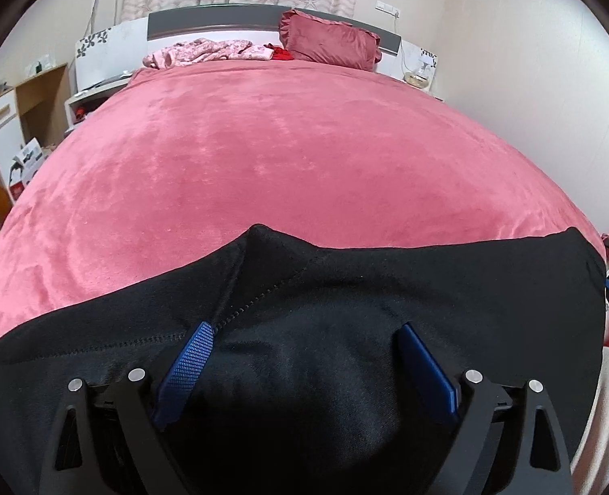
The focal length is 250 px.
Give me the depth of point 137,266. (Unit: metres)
0.131 metres
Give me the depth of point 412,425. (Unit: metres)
0.076 metres
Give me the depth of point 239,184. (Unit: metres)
0.197 metres
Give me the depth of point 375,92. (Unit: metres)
0.628 metres
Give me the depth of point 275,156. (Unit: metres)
0.236 metres
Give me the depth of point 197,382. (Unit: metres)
0.086 metres
